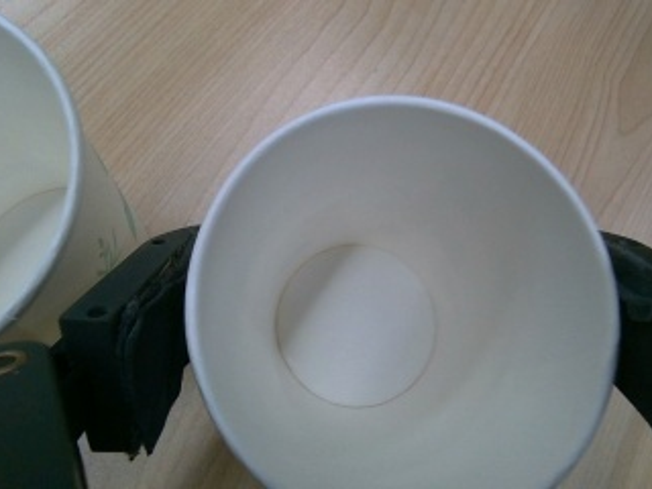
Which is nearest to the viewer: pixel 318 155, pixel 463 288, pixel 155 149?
pixel 318 155

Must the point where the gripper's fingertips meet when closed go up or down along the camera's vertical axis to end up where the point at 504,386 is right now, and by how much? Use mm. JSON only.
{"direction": "down", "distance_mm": 21}

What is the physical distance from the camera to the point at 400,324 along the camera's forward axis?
0.14 metres

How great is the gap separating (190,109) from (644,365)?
0.511 ft

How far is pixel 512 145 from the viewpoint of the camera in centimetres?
7.9

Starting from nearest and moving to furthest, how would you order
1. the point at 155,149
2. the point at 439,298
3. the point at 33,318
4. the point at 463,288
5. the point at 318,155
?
the point at 33,318 → the point at 318,155 → the point at 463,288 → the point at 439,298 → the point at 155,149

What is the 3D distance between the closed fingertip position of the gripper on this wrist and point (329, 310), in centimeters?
3.7

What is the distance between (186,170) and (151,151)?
14 mm

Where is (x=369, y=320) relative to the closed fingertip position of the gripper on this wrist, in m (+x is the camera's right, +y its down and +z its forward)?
(0.001, 0.017, 0.031)

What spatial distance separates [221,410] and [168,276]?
0.090 feet

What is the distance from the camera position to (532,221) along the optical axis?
0.09 m

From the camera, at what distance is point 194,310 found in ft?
0.24

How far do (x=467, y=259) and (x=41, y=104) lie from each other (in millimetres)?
106

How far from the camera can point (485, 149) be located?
83 mm

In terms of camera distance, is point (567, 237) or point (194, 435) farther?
point (194, 435)

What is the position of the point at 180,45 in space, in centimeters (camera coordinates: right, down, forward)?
(-5.6, -7.6, 17.1)

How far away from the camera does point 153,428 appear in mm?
76

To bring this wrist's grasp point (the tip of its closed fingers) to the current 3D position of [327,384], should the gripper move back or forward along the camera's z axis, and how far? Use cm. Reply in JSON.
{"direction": "forward", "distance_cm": 2.4}

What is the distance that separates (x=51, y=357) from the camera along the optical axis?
66 mm

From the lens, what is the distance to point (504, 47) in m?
0.18

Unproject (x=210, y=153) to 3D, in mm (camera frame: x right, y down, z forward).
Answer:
(-41, -33, 161)

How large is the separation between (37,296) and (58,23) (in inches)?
5.93

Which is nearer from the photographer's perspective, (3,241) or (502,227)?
(502,227)

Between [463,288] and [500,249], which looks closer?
[500,249]

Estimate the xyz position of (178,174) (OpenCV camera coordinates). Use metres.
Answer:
(-0.052, -0.025, 0.158)

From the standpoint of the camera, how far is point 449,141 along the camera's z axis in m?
0.09
